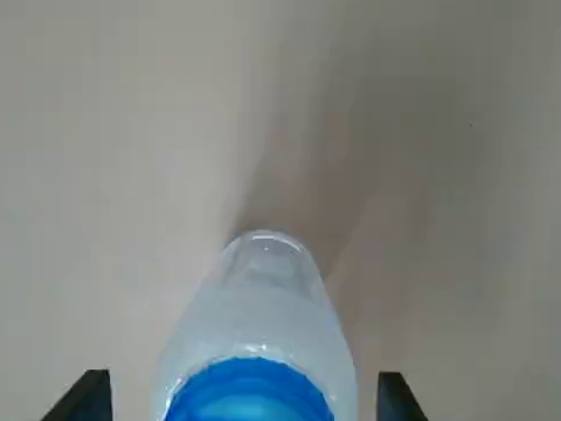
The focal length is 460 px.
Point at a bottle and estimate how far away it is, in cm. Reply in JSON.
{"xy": [254, 391], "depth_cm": 14.3}
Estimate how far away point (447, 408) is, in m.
0.398
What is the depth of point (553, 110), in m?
0.365
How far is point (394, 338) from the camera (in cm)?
39.0
